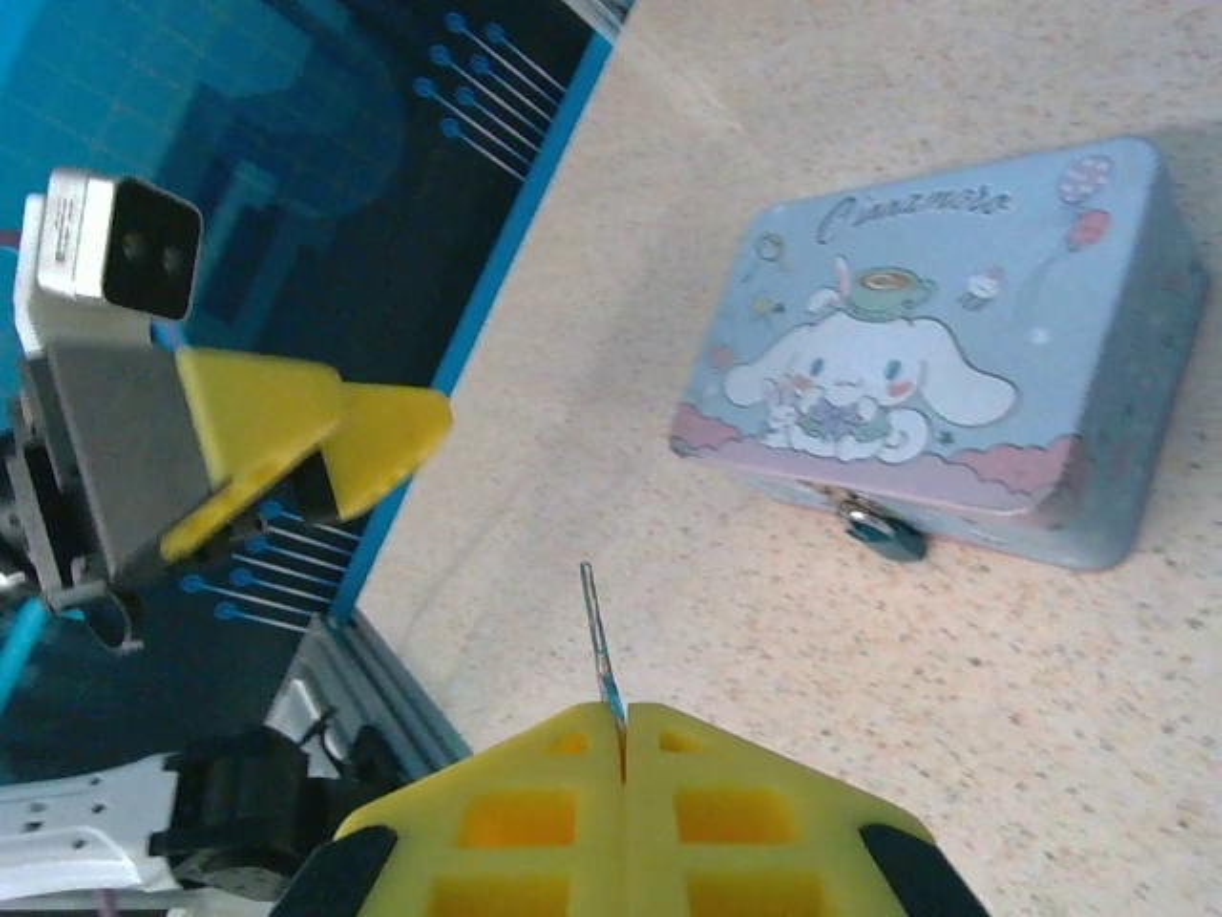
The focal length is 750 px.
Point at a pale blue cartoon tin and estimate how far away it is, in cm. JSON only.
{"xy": [944, 354], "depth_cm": 25.7}
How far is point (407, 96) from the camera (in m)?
0.74
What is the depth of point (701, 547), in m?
0.41
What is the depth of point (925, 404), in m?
0.26
